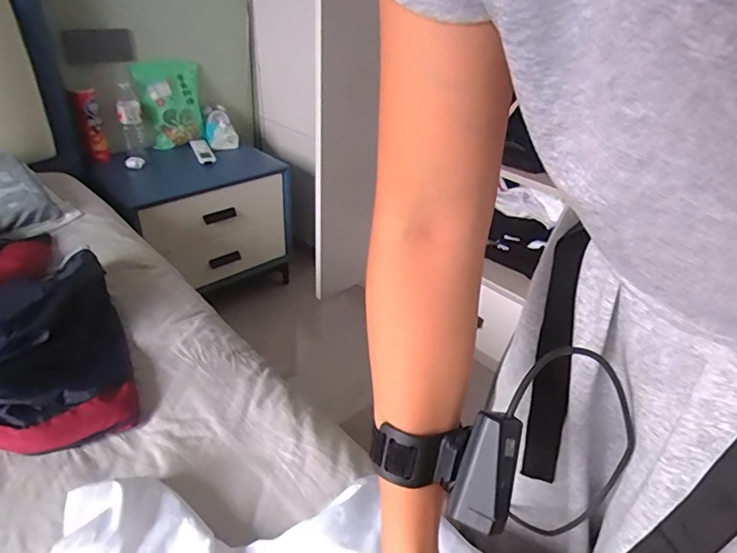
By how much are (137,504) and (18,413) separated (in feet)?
0.726

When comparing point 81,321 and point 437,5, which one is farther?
point 81,321

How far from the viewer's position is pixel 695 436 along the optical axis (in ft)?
1.017

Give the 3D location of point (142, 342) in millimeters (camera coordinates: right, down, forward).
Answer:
(-367, 108, 817)

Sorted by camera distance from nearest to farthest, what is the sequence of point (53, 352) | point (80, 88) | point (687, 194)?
1. point (687, 194)
2. point (53, 352)
3. point (80, 88)

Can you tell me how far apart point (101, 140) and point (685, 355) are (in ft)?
5.337

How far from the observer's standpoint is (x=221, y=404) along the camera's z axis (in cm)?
71.1

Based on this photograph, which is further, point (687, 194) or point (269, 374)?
point (269, 374)

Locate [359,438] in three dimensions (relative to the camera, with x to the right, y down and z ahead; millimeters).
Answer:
(-27, 490, 1518)

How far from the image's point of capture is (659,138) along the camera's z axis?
179 mm

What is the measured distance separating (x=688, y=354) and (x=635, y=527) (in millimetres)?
151

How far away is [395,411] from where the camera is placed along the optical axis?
12.42 inches

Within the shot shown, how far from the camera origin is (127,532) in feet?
1.655

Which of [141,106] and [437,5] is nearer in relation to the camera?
[437,5]

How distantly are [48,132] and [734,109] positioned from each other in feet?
4.951

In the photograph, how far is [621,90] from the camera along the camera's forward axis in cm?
18.1

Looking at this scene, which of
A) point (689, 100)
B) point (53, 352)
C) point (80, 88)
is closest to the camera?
point (689, 100)

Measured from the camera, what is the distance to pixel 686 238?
0.201m

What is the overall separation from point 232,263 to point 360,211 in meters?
0.570

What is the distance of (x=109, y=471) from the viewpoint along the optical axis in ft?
2.061

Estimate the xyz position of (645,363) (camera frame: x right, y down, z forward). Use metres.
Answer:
(0.187, 0.059, 0.339)

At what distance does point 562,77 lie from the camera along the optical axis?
0.211 metres

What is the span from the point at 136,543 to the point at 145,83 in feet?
4.406
